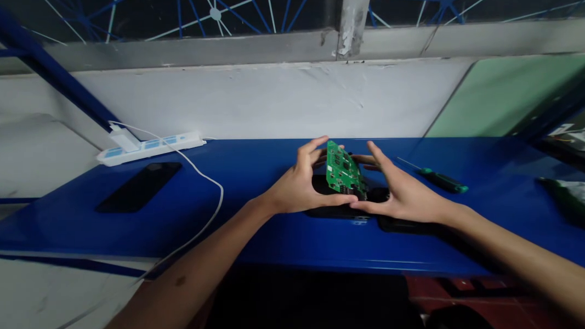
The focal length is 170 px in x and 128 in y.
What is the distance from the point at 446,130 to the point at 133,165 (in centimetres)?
85.7

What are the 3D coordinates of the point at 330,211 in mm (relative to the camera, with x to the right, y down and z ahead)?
(62, 103, 280)

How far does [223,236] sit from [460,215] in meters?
0.294

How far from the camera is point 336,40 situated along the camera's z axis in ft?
1.210

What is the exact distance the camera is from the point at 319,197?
8.53 inches

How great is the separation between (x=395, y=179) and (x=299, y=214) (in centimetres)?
16.1

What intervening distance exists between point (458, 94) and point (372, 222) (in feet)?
1.447

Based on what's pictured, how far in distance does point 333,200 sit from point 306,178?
51 mm

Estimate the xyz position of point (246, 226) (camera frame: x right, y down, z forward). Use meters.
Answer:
(-0.057, 0.103, 0.221)

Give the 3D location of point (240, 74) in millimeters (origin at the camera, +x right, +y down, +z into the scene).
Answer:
(-115, -265, 384)

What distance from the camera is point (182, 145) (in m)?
0.487

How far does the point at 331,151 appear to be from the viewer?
236mm

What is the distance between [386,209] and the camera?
0.220 m

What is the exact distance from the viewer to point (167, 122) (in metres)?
0.522

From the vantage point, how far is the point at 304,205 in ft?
0.714

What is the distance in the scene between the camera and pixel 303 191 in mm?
223

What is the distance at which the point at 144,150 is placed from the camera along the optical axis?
0.470 meters
